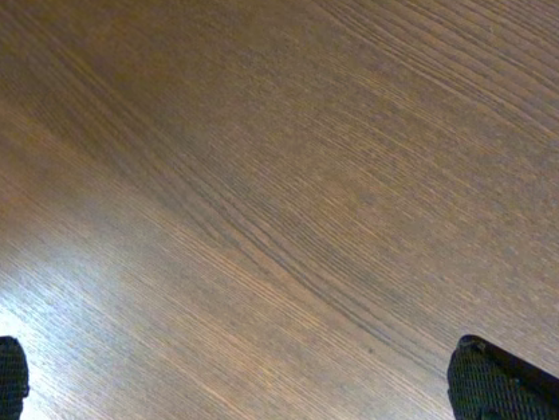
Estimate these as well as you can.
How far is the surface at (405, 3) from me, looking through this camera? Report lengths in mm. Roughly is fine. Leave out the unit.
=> 286
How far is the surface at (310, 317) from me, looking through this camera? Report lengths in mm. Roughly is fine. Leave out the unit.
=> 313
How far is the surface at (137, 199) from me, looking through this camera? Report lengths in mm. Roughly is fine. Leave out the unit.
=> 320
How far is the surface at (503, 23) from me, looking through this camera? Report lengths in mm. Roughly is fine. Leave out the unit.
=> 280
